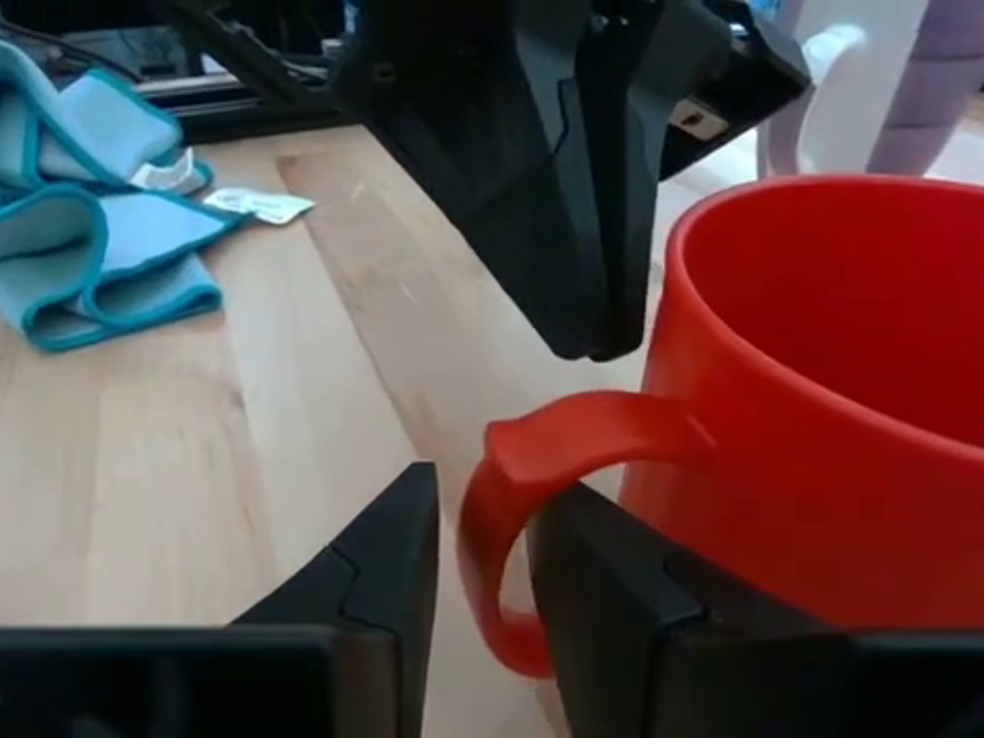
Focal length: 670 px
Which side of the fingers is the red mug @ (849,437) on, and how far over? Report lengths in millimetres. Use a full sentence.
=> The side offset from the fingertips to the red mug @ (849,437) works out to 38 mm right.
